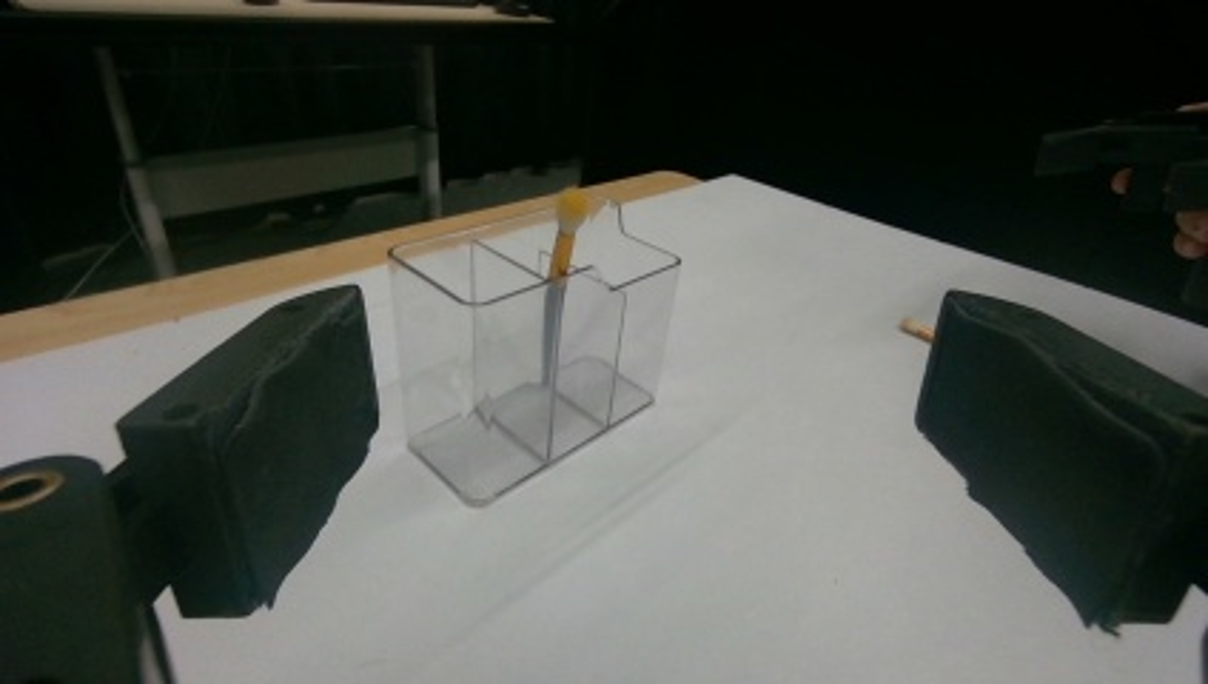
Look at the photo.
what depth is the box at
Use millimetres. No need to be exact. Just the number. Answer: 250
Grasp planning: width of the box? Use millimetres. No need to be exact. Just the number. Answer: 134
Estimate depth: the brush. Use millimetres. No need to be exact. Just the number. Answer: 243
